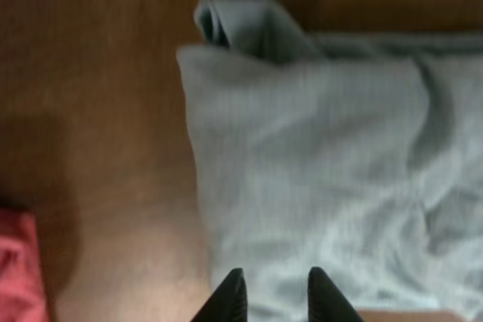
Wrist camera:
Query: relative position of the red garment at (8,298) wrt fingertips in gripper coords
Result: left 6.8 inches / down 3.4 inches / forward 2.8 inches
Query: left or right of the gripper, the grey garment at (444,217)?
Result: right
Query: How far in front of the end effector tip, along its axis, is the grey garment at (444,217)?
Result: approx. 2.1 inches
